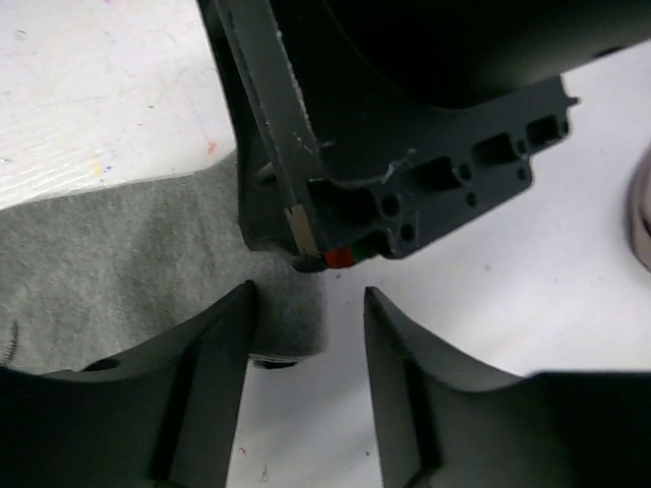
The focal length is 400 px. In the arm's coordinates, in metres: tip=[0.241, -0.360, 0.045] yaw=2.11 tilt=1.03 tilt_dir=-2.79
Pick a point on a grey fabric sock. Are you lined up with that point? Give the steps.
Grey fabric sock: pixel (107, 268)
Spot straight below the gripper: (295, 293)
Gap right in the image ~ -0.077 m
Gap up in the image ~ 0.010 m
Image right, in the arm's axes = (cos(yaw), sin(yaw)) = (cos(2.11), sin(2.11)) = (-0.513, 0.858)
Image up, in the arm's axes = (-sin(yaw), cos(yaw)) = (-0.858, -0.513)
Move = gap right * image right + gap up * image up = -0.077 * (-0.513, 0.858) + 0.010 * (-0.858, -0.513) = (0.031, -0.071) m
Goal = tip + move = (0.241, -0.360) + (0.031, -0.071) = (0.272, -0.431) m
Distance to move = sqrt(0.031**2 + (-0.071)**2) = 0.077 m
Lined up (within 0.02 m)? 0.077 >= 0.02, so no
